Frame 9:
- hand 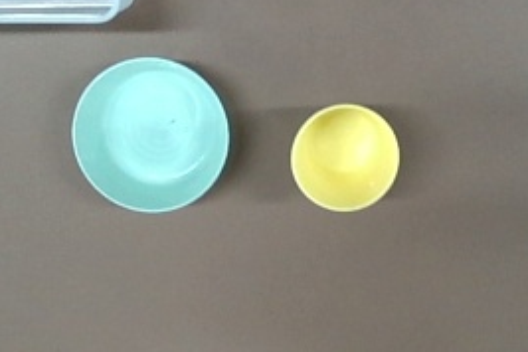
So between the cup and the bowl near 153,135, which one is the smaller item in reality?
The cup

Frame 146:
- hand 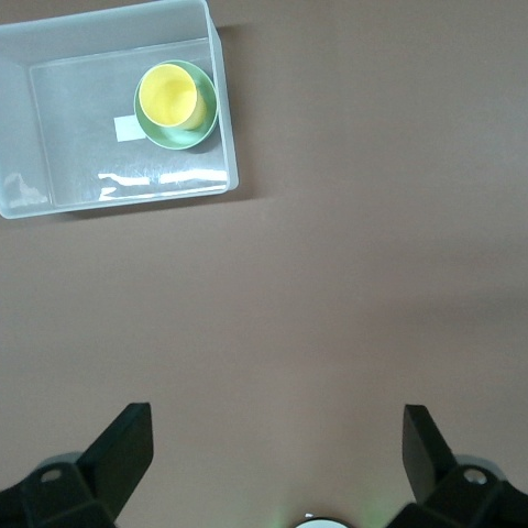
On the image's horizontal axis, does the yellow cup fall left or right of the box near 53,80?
Right

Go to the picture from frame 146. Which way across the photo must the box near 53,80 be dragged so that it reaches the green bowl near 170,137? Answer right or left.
Right

